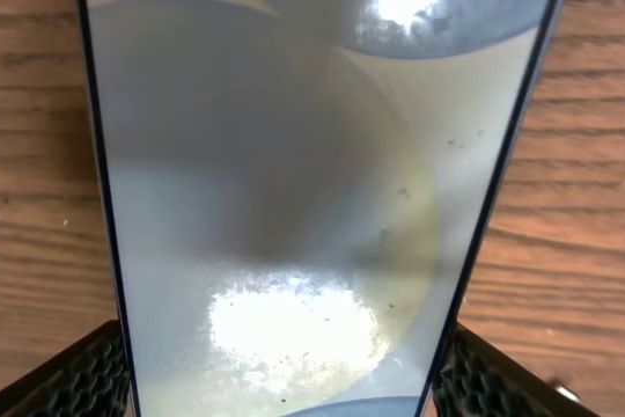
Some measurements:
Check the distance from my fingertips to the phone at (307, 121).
The gap is 5.8 cm.
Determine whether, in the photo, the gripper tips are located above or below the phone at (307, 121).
In the photo, the gripper tips are below the phone at (307, 121).
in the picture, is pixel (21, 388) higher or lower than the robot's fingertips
Pixel (21, 388) is lower in the picture.
